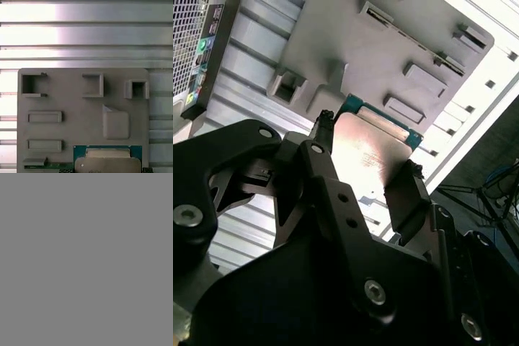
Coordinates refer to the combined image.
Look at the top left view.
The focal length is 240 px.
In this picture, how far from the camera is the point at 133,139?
about 16 inches
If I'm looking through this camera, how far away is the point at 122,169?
about 6 inches
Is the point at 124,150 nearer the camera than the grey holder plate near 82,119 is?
yes
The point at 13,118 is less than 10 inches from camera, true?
no
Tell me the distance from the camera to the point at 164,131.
about 16 inches
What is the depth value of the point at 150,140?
about 16 inches
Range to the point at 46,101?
about 16 inches
